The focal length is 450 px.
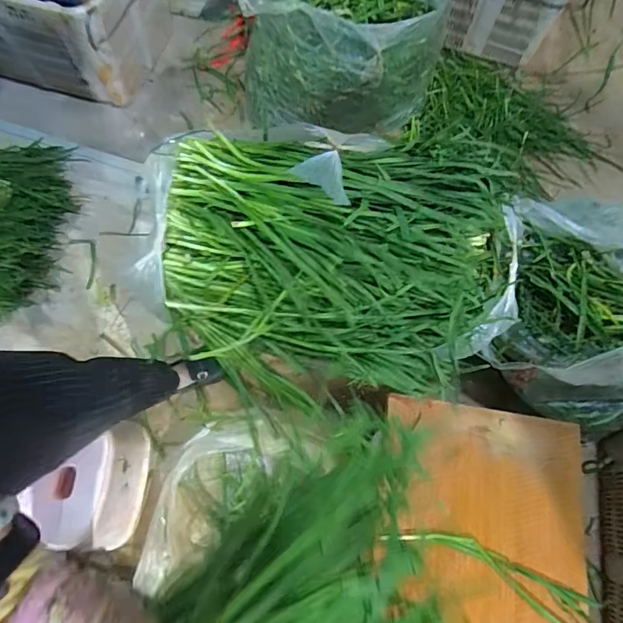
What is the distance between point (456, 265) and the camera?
0.682 metres

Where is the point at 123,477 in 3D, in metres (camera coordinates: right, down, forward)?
(-0.391, 0.345, 0.941)

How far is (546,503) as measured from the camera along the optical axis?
793 millimetres

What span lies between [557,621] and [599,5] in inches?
70.92

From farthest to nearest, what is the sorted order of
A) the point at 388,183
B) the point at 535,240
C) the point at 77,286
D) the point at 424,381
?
the point at 77,286, the point at 535,240, the point at 424,381, the point at 388,183

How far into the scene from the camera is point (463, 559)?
0.744 m

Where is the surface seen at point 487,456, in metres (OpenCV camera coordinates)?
(0.317, 0.261, 0.816)

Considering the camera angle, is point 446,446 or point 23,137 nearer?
point 446,446

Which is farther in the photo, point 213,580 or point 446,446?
point 446,446

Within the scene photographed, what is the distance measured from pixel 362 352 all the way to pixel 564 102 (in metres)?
1.178

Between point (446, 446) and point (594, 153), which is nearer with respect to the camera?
point (446, 446)

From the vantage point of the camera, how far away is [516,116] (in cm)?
132.3

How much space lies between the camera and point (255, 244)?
711mm

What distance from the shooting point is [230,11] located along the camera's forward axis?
1414 millimetres

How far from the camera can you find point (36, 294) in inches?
46.09

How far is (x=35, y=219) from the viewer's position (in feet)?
4.032

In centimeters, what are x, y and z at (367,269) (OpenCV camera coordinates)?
(8.6, -6.5, 69.0)

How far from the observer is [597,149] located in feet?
4.525

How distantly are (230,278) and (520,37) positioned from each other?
1235mm

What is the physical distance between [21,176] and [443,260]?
3.847ft

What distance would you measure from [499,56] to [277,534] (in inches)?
61.20

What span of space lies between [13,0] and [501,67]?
1373 mm

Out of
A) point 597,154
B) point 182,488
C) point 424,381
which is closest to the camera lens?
point 424,381
